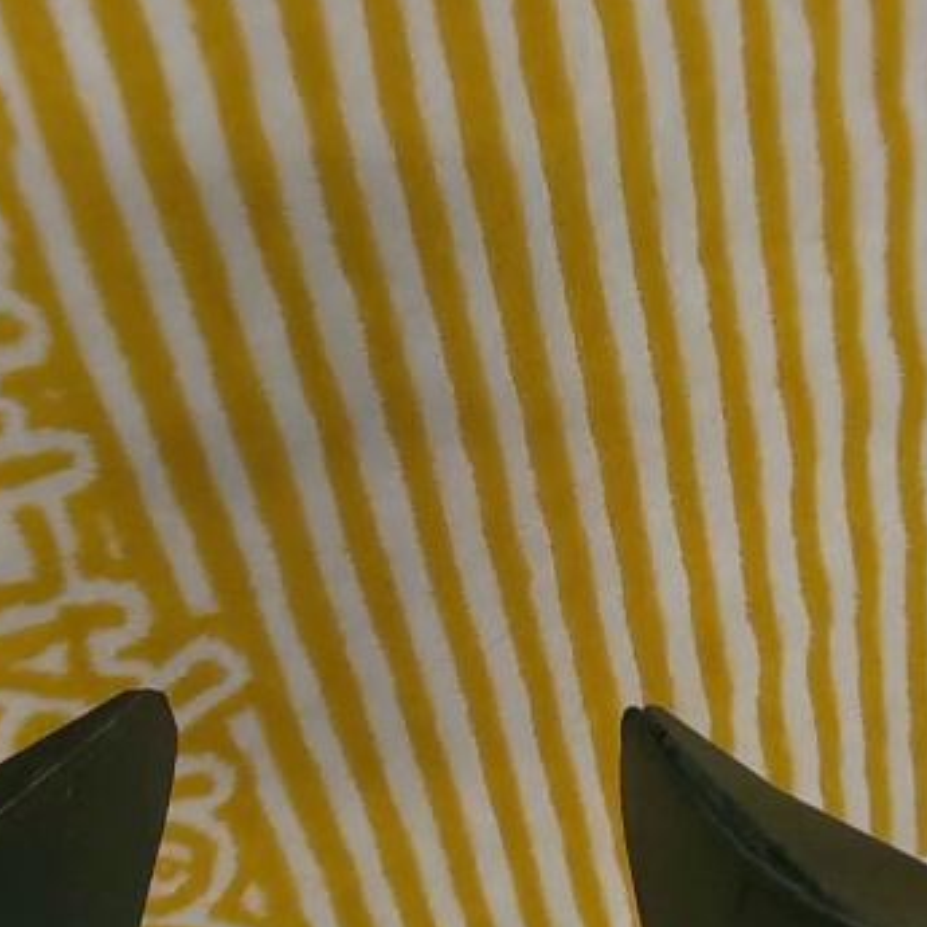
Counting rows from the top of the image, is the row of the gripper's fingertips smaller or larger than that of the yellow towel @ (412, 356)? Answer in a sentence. The row number is larger for the gripper's fingertips.
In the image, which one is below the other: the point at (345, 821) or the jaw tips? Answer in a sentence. In the image, the point at (345, 821) is below the jaw tips.
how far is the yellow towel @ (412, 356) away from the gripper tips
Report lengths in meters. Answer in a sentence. Measured from the fingertips, the yellow towel is 0.105 meters away.
